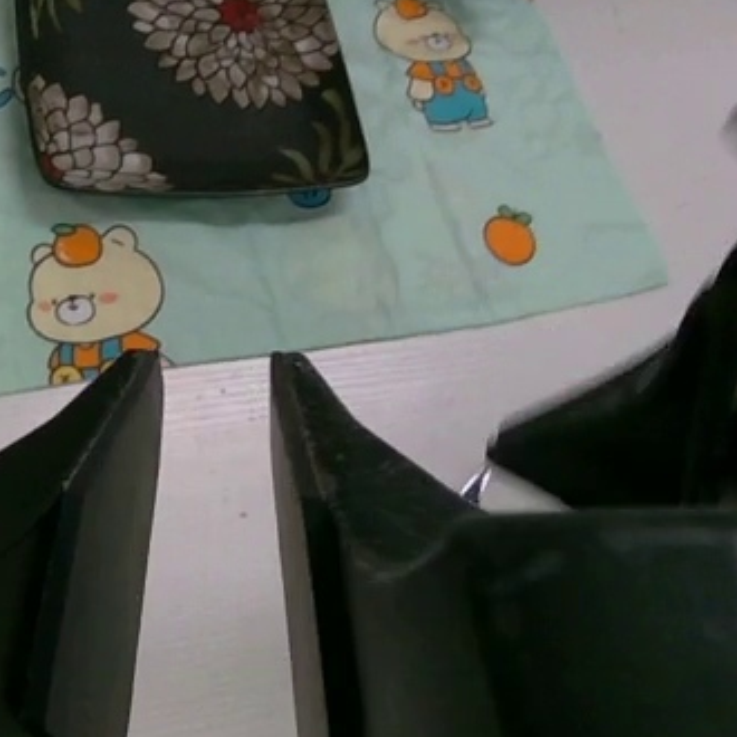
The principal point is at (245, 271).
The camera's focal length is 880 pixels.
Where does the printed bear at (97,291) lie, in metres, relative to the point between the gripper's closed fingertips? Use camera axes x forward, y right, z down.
0.303, -0.071, -0.006
